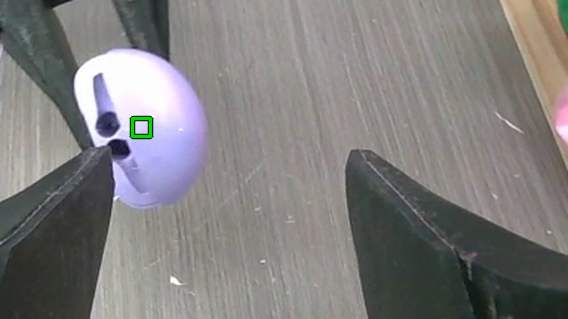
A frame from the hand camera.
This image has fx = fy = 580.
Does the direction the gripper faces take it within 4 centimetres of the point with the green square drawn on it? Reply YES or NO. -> YES
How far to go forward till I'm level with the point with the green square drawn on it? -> around 1.8 centimetres
